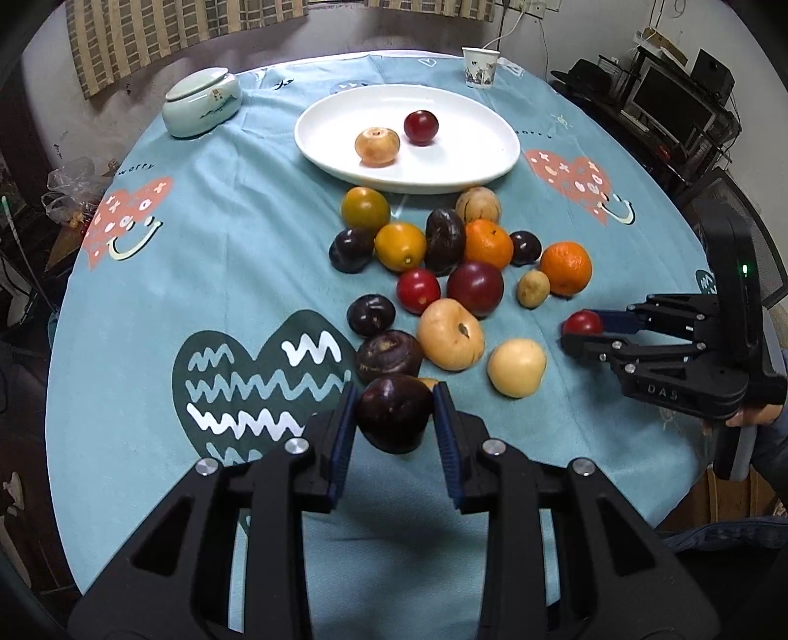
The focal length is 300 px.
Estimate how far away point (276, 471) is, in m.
0.066
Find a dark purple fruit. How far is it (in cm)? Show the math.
Position in the image: (395, 407)
Edges: (358, 400), (426, 424)
Apparent size = √((426 − 358)² + (424 − 400)²) = 72 px
Physical size ≈ 2.9 cm
Distance from the camera = focal length × physical size ÷ apparent size = 300 × 2.9 ÷ 72 = 12.1 cm
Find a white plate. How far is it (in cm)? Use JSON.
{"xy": [474, 147], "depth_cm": 32.0}
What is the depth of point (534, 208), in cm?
28.2
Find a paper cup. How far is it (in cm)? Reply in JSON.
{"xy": [480, 61], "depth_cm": 39.5}
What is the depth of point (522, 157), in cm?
32.7
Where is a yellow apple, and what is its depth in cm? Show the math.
Position in the image: (449, 336)
Edges: (423, 312), (477, 361)
Apparent size = √((477 − 423)² + (361 − 312)²) = 73 px
Physical size ≈ 4.5 cm
Distance from the camera = focal length × physical size ÷ apparent size = 300 × 4.5 ÷ 73 = 18.5 cm
